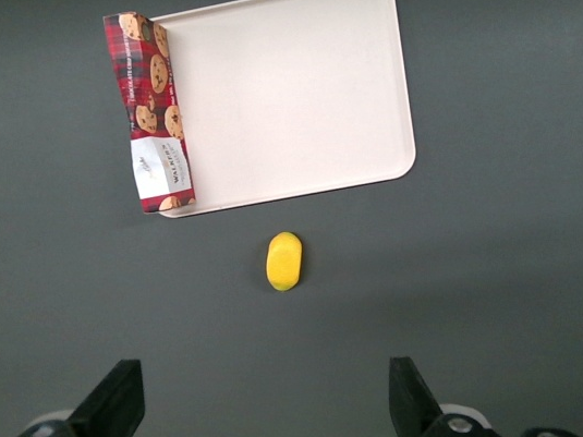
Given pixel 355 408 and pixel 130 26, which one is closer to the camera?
pixel 130 26

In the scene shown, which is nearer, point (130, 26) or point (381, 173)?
point (130, 26)

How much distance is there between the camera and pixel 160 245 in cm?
61.7

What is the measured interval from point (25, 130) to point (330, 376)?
0.573m

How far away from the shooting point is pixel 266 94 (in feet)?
1.926

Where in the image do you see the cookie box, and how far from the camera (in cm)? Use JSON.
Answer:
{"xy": [150, 110], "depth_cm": 53.4}

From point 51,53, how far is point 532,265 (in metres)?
0.733

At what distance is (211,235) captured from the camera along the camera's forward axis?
611 millimetres

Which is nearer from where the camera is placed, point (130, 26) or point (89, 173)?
point (130, 26)

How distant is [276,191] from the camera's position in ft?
1.975

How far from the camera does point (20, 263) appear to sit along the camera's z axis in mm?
630

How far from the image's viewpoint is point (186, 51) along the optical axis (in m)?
0.581

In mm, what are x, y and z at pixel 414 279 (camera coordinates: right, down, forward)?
(178, 88, 607)

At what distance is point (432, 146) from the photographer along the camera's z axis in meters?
0.579

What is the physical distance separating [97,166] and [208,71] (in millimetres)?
209

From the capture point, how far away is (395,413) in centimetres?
13.9

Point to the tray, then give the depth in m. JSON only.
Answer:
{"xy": [291, 88], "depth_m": 0.585}

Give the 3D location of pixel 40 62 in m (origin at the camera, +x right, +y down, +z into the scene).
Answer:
(-0.348, -0.216, 0.588)

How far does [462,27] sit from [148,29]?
0.405 m
